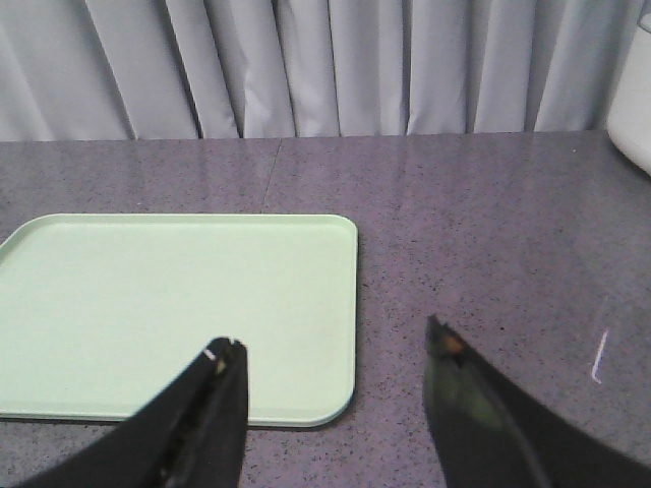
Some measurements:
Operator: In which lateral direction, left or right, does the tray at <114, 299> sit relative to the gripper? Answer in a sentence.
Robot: I'd say left.
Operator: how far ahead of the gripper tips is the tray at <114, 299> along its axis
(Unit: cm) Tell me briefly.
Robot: 31.6 centimeters along the approach axis.
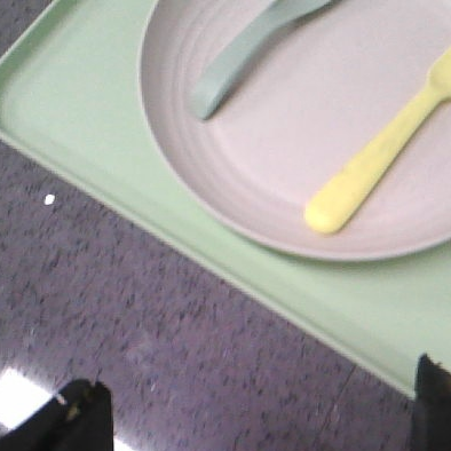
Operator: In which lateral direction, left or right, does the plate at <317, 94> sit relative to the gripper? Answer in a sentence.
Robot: I'd say right.
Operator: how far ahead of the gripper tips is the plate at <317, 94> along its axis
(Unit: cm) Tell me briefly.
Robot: 24.9 centimeters along the approach axis.
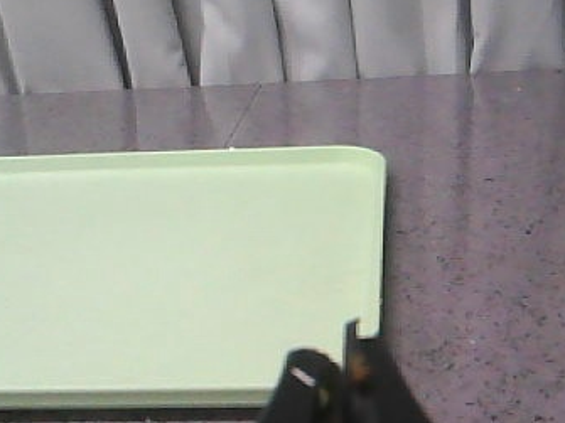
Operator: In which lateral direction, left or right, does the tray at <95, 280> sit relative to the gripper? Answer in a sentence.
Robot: I'd say left.
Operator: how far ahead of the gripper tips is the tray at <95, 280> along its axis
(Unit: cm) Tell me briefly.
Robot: 25.3 centimeters along the approach axis.
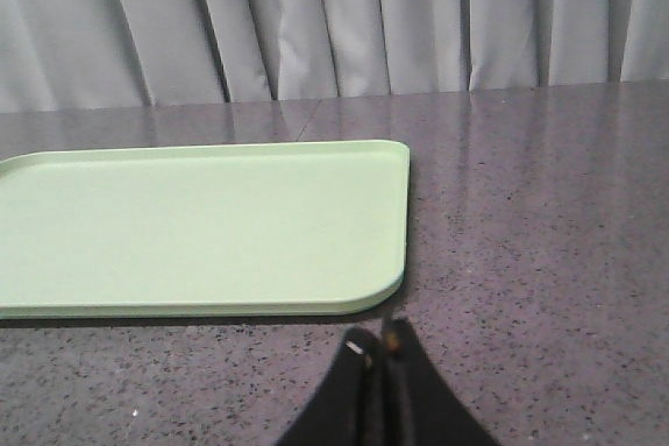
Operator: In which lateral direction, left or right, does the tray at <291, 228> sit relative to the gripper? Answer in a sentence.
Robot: I'd say left.
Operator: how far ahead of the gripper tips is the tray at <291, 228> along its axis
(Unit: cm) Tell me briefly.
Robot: 25.7 centimeters along the approach axis.
